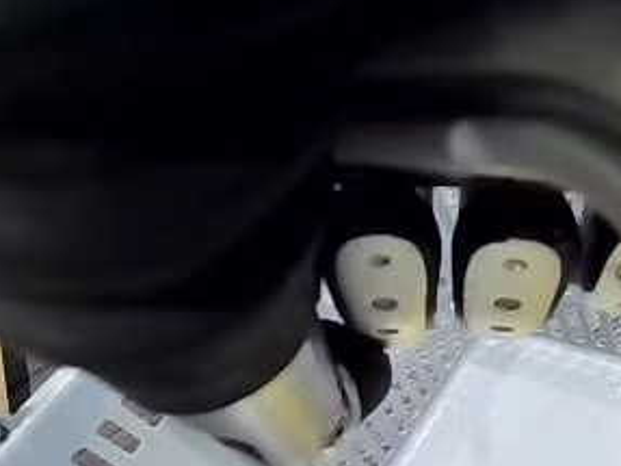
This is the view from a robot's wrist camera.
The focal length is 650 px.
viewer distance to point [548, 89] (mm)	57
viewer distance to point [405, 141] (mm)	66
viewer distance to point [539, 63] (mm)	57
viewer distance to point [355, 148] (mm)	67
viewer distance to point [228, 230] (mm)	63
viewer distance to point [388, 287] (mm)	98
